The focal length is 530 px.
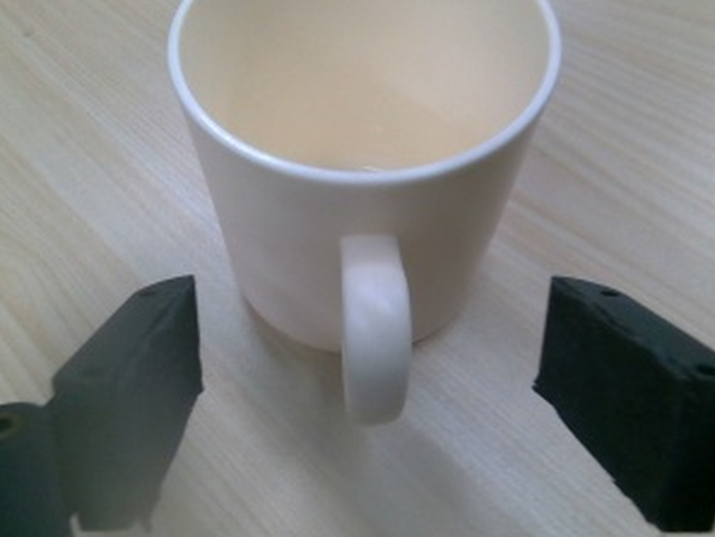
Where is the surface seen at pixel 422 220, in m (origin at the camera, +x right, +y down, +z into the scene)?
(0.014, -0.010, 0.113)

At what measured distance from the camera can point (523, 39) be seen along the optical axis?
0.134 m

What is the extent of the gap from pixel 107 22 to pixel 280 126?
0.473 feet

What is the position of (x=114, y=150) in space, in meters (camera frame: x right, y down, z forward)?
(-0.100, -0.049, 0.210)

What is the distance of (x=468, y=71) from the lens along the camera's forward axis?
0.155m

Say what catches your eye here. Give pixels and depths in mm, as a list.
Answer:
- cream mug (362, 157): 195 mm

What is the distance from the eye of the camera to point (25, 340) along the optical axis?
169mm

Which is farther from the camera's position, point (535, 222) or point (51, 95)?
point (51, 95)

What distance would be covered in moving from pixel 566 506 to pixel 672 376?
0.099 m

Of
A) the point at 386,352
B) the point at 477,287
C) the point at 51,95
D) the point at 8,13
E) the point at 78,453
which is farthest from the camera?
the point at 8,13

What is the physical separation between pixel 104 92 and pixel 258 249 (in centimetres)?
14.7

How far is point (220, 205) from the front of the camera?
0.134m

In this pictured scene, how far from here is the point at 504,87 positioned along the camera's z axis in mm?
145

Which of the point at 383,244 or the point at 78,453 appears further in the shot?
the point at 383,244

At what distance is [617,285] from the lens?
0.605 ft

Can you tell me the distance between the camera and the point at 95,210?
0.195 meters

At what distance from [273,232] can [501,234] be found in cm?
10.1

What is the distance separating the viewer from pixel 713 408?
68mm
